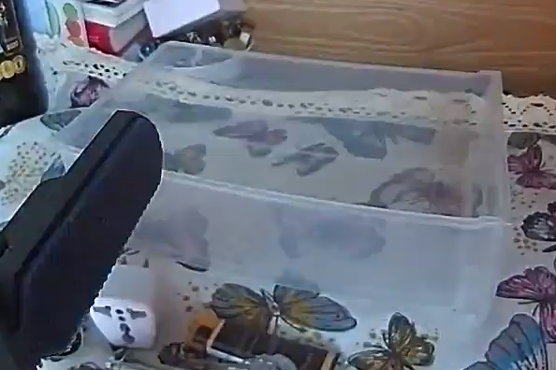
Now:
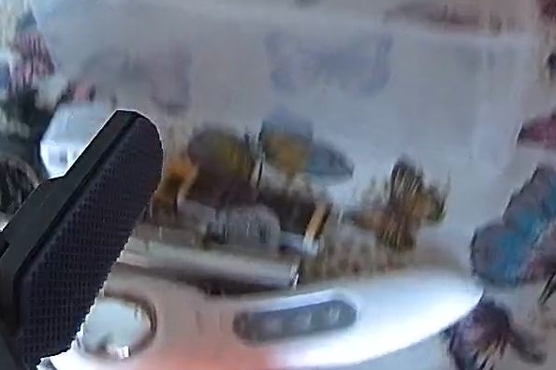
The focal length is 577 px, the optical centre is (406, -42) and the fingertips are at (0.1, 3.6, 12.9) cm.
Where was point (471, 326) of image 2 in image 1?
out of view
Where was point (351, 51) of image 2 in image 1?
[349, 223]
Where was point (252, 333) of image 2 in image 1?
out of view
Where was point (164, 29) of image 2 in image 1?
[181, 195]
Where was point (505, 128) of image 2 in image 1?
[485, 286]
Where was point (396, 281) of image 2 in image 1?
out of view
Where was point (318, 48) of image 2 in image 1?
[320, 219]
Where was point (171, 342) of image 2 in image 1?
out of view
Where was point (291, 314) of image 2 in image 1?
out of view
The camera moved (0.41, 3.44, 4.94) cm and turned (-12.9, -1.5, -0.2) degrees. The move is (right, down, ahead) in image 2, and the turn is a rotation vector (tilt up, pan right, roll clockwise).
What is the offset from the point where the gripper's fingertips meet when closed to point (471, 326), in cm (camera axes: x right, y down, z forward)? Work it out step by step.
In image 1: out of view, so can't triangulate
Depth by eye ≈ 17.6 cm
Right of the camera ≈ 2.4 cm
Down from the camera ≈ 13.3 cm
From the fingertips = (right, down, depth) - fingertips = (2.4, 13.3, 17.6) - (0.1, 3.6, 12.9) = (2.3, 9.7, 4.7) cm
Would closing now pinch that exact spot? no
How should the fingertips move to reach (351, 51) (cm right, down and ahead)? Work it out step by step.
In image 1: (349, 223)
Lens distortion: too large to triangulate
Depth by eye ≈ 23.2 cm
Right of the camera = (x - centre x) × depth / focal length = (351 - 406) × 23.2 / 577 = -2.2 cm
Down from the camera = (y - centre y) × depth / focal length = (51 - (-42)) × 23.2 / 577 = 3.7 cm
From the fingertips = (right, down, depth) - fingertips = (-2.2, 3.7, 23.2) - (0.1, 3.6, 12.9) = (-2.3, 0.1, 10.3) cm
Would closing now pinch that exact spot? no
